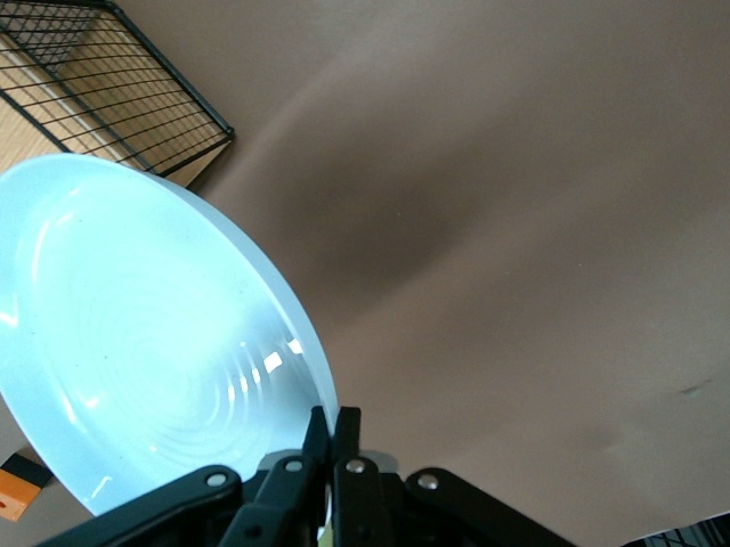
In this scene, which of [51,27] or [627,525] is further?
[627,525]

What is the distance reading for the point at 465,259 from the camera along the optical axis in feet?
1.588

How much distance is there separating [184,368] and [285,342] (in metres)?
0.053

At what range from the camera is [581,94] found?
1.283 ft

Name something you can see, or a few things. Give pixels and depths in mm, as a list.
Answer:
- plate (138, 343): 178 mm

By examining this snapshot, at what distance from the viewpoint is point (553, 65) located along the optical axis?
383 millimetres

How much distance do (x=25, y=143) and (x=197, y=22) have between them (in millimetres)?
190

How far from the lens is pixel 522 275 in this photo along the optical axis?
1.589 feet

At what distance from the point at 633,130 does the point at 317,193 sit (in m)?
0.308

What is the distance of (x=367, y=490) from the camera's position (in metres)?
0.107

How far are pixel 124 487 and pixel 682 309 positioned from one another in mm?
539

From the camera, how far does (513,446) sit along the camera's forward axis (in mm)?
609

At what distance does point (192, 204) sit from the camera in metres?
0.127

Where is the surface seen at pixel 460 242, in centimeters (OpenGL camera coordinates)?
(9.9, 3.6, -47.6)

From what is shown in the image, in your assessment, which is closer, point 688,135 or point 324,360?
point 324,360

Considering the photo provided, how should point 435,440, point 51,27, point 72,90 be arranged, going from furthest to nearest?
point 435,440
point 51,27
point 72,90

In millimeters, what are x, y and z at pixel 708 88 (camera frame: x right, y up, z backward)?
(293, 161, -376)

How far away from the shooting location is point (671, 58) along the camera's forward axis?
1.212 ft
